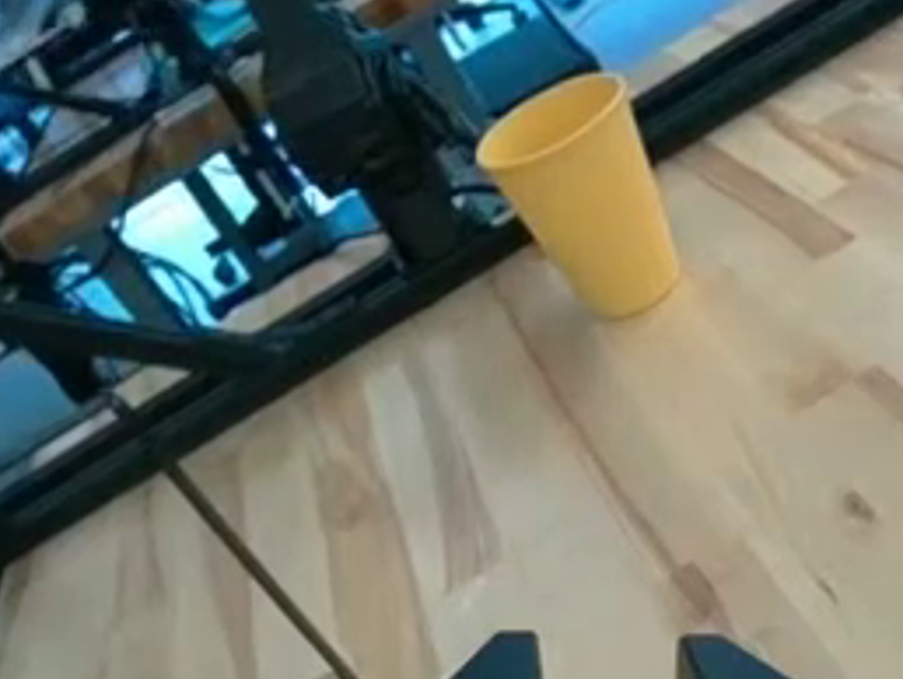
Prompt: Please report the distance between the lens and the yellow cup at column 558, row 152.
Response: 0.546 metres

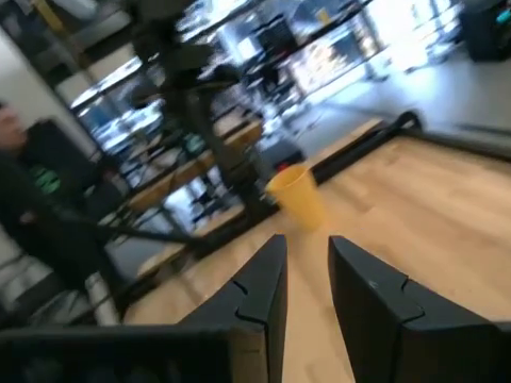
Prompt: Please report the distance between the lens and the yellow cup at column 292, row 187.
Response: 0.611 metres

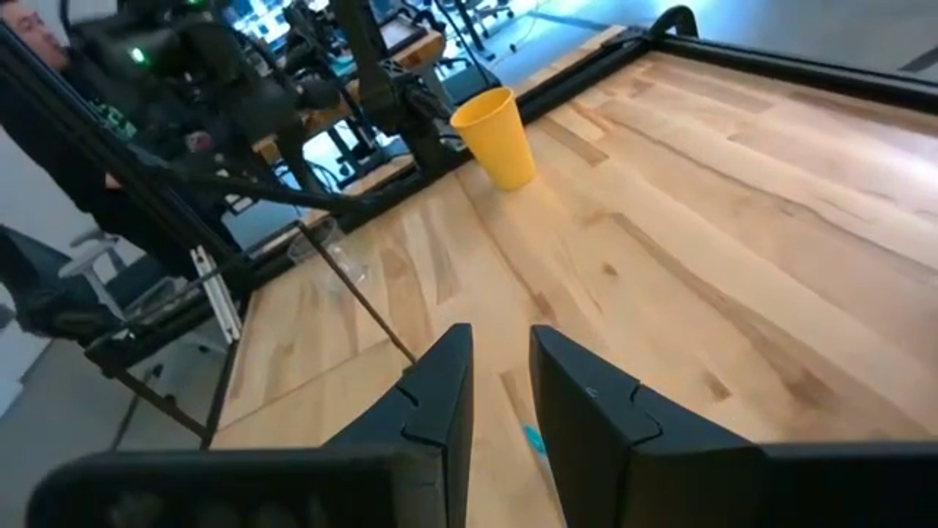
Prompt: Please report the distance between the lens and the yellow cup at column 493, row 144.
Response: 0.566 metres

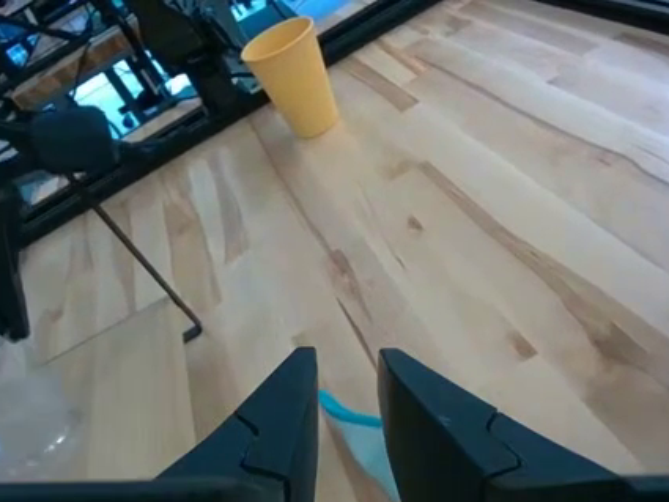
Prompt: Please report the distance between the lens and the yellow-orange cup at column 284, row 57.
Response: 0.512 metres

